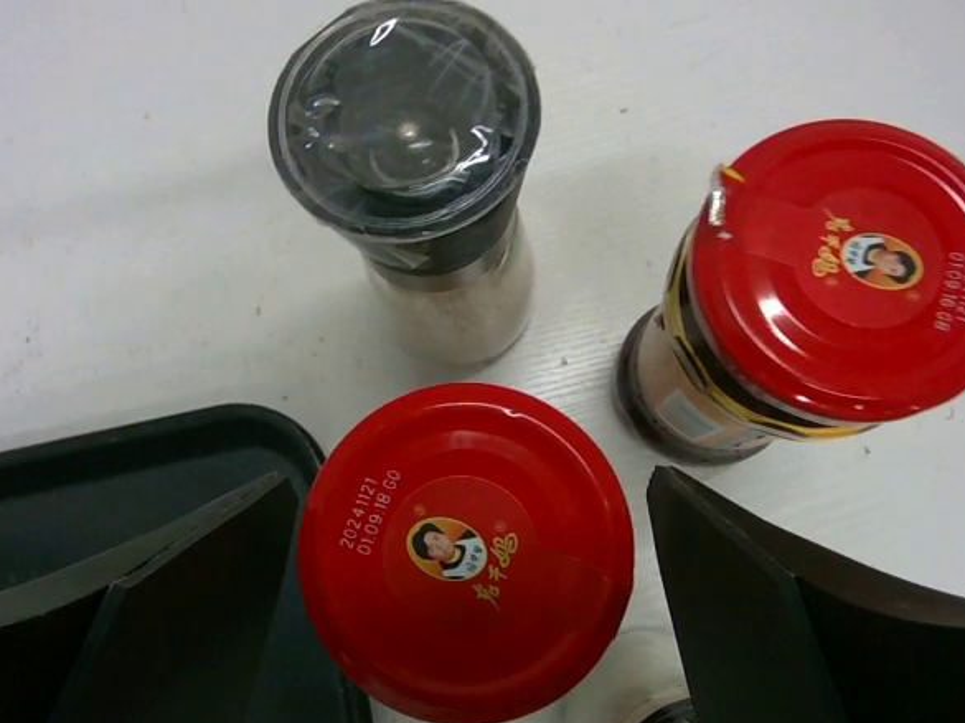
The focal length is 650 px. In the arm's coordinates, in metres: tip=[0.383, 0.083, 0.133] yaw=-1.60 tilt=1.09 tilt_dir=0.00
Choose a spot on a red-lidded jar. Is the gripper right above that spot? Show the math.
Red-lidded jar: pixel (467, 557)
Spot straight below the gripper: (469, 486)
Error right in the picture ≈ 0.001 m
Error up in the picture ≈ -0.016 m
Picture right, in the arm's axes = (cos(yaw), sin(yaw)) = (cos(-1.60), sin(-1.60)) = (-0.029, -1.000)
Picture up, in the arm's axes = (-sin(yaw), cos(yaw)) = (1.000, -0.029)
Move = error right × picture right + error up × picture up = 0.001 × (-0.029, -1.000) + (-0.016) × (1.000, -0.029) = (-0.016, -0.001) m
New position = tip + move = (0.383, 0.083) + (-0.016, -0.001) = (0.367, 0.082) m
Distance to move = √((-0.016)² + (-0.001)²) = 0.016 m
Lined up (within 0.02 m)? 0.016 < 0.02, so yes
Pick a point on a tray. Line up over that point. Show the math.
Tray: pixel (43, 507)
Spot straight below the gripper: (469, 486)
Error right in the picture ≈ -0.189 m
Error up in the picture ≈ 0.004 m
Picture right, in the arm's axes = (cos(yaw), sin(yaw)) = (cos(-1.60), sin(-1.60)) = (-0.029, -1.000)
Picture up, in the arm's axes = (-sin(yaw), cos(yaw)) = (1.000, -0.029)
Move = error right × picture right + error up × picture up = -0.189 × (-0.029, -1.000) + 0.004 × (1.000, -0.029) = (0.009, 0.189) m
New position = tip + move = (0.383, 0.083) + (0.009, 0.189) = (0.392, 0.272) m
Distance to move = √(0.009² + 0.189²) = 0.189 m
Lined up to begin with (within 0.02 m)? 0.189 ≥ 0.02, so no
